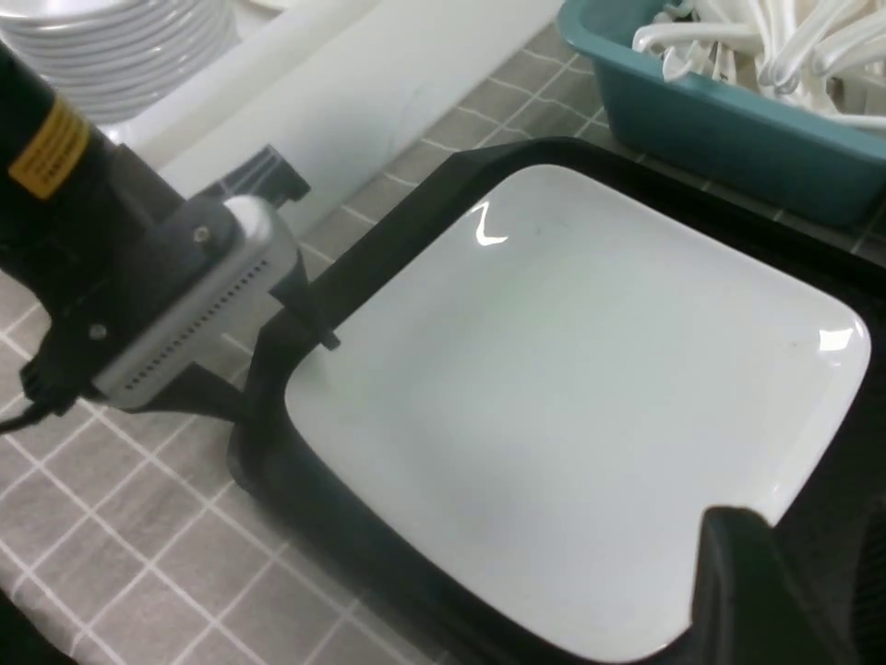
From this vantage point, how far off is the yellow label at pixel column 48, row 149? The camera is 280 mm from the yellow label at pixel column 48, row 149.
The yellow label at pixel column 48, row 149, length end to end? I'd guess 32 mm.
